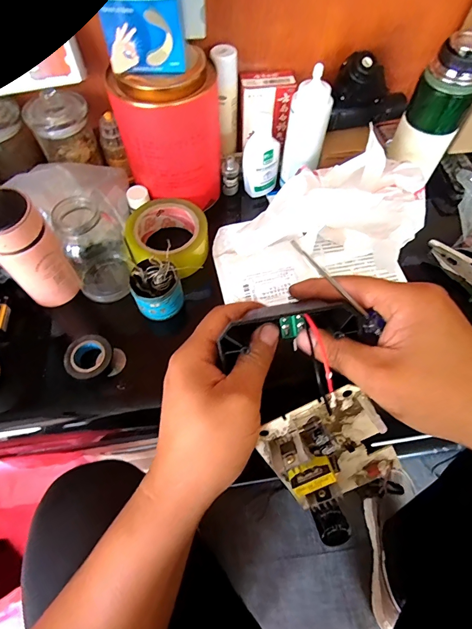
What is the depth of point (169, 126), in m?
0.416
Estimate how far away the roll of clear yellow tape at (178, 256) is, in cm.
47.6
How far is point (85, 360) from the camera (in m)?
0.403
